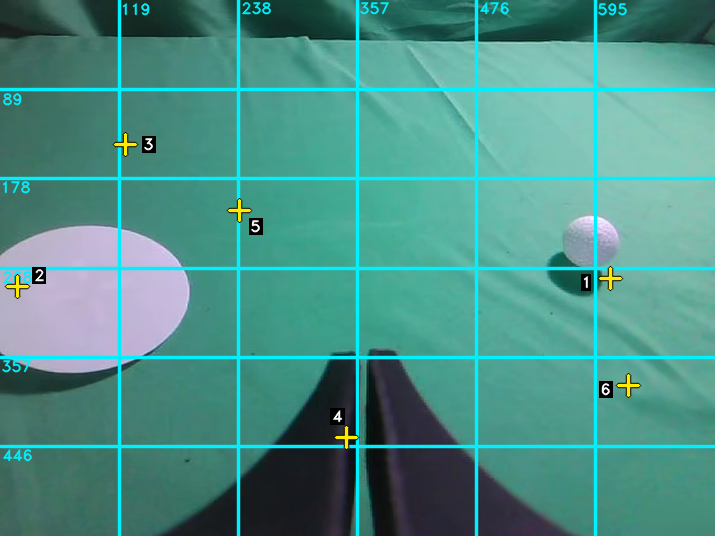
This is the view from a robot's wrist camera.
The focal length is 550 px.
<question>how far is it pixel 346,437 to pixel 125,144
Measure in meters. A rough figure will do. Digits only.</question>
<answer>0.45</answer>
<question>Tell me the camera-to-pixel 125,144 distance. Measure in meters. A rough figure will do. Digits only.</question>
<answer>0.47</answer>
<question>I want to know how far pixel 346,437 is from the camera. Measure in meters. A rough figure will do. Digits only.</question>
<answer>0.08</answer>
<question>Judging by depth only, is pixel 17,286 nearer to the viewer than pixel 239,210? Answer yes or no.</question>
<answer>Yes.</answer>
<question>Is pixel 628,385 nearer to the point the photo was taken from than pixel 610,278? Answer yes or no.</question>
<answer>Yes.</answer>
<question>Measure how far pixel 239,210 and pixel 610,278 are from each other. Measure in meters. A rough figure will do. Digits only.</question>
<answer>0.29</answer>
